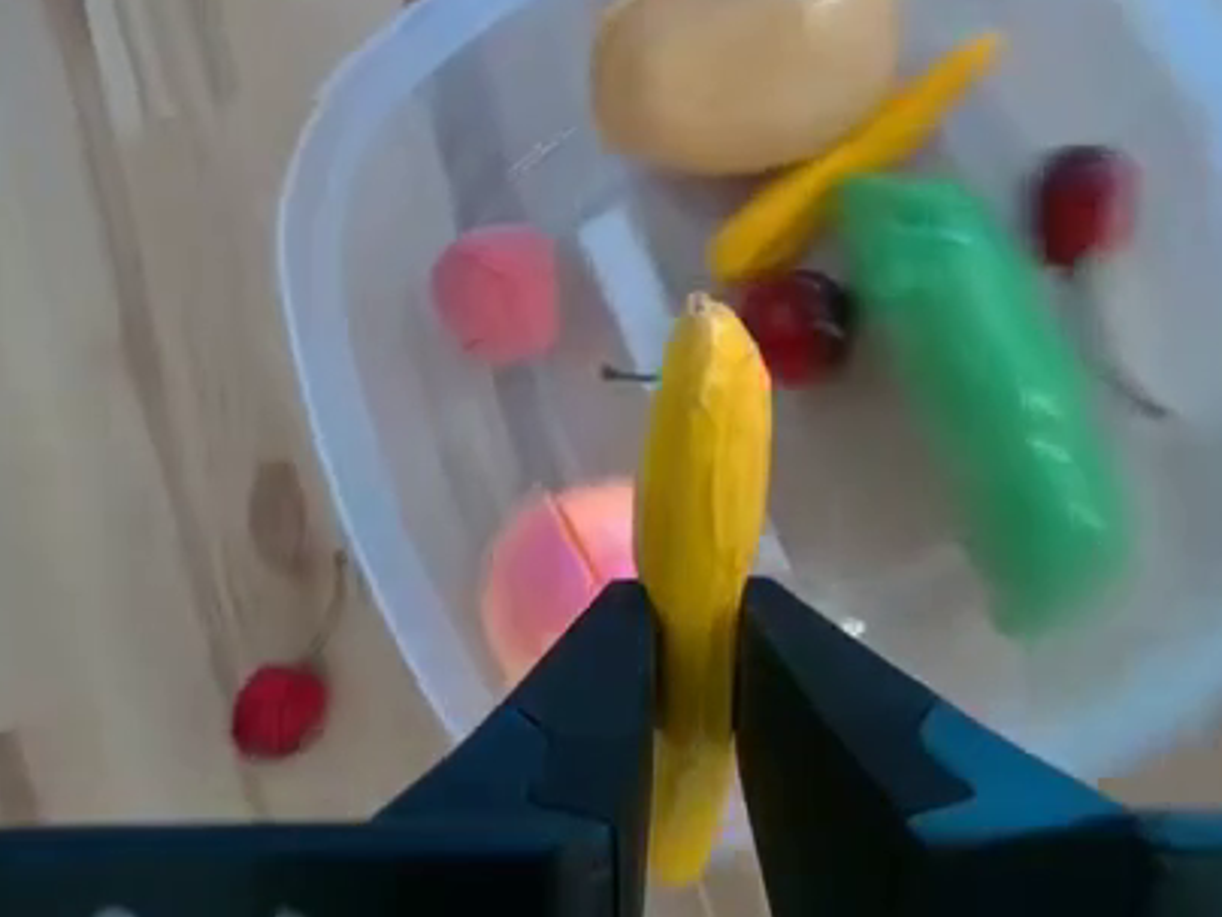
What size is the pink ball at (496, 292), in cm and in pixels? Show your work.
Real span: about 3.1 cm
Opposite edges: (496, 228), (496, 361)
Span in the image = 361 - 228 = 133 px
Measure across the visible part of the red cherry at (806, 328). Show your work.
Real span: about 2.3 cm
Opposite edges: (781, 277), (830, 375)
Span in the image = sqrt((830 - 781)^2 + (375 - 277)^2) = 110 px
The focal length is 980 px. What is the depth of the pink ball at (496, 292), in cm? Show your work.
Distance from the camera = focal length * real span / span in the image = 980 * 3.1 / 133 = 22.8 cm
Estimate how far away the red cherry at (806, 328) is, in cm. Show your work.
Distance from the camera = focal length * real span / span in the image = 980 * 2.3 / 110 = 20.5 cm
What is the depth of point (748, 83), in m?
0.185
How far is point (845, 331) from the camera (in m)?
0.205
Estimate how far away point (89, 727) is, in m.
0.276
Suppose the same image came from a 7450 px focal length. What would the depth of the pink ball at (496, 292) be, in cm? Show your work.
Distance from the camera = focal length * real span / span in the image = 7450 * 3.1 / 133 = 173.6 cm
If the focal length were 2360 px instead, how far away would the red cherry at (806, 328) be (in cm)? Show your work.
Distance from the camera = focal length * real span / span in the image = 2360 * 2.3 / 110 = 49.3 cm
